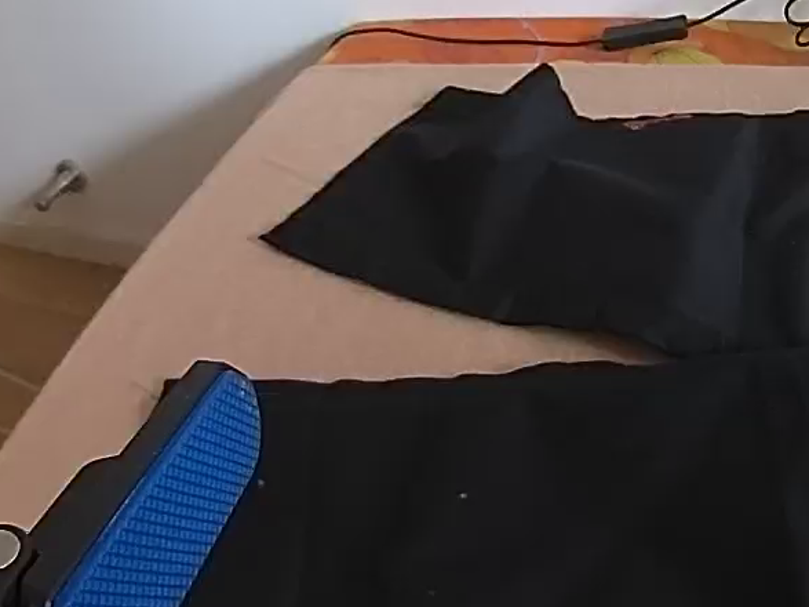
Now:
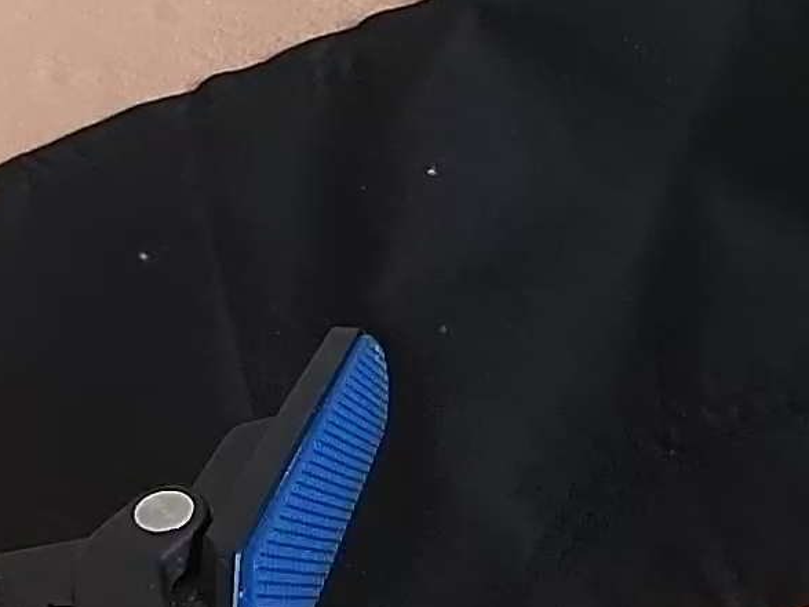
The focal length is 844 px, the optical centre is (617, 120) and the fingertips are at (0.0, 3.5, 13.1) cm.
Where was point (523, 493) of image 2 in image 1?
out of view
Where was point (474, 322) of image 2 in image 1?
[451, 594]
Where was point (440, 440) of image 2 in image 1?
out of view
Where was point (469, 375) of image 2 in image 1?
out of view
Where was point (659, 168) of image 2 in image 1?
[606, 534]
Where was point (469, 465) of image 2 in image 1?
out of view
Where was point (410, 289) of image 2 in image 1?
[419, 563]
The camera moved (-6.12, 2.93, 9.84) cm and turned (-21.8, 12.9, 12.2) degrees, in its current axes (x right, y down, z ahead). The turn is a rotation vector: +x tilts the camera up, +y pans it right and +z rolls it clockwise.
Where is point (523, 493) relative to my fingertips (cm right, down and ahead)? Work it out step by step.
Same point in image 1: out of view, so can't triangulate
Depth by eye: about 16.7 cm
Right of the camera: about -2.0 cm
Down from the camera: about 7.9 cm
Offset = (right, down, depth) - fingertips = (-2.0, 7.9, 16.7) - (0.0, 3.5, 13.1) = (-2.0, 4.4, 3.6) cm
Is that point where the fingertips would close? no
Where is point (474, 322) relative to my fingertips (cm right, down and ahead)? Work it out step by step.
Same point in image 1: (451, 594)
Lens distortion: significant, but it mostly cancels in the depth
Without the rotation = (451, 594) rotated by (21.8, -12.9, -12.2) degrees = (344, 287)
Disparity in x = 344 - 474 = -130 px
Pixels from centre = 344 - 617 = -273 px
Depth = (focal length * move right - pixels from centre * move ahead) / disparity = (844 * (-6.12) - (-273) * 9.84) / (-130) = (-5165.28 - (-2686.32)) / (-130) = -2478.96 / (-130) = 19.1 cm
Right of the camera = (x - centre x) * depth / focal length = (474 - 617) * 19.1 / 844 = -3.2 cm
Down from the camera = (y - centre y) * depth / focal length = (322 - 120) * 19.1 / 844 = 4.6 cm
Offset = (right, down, depth) - fingertips = (-3.2, 4.6, 19.1) - (0.0, 3.5, 13.1) = (-3.2, 1.1, 6.0) cm
Is that point where the fingertips would close? no
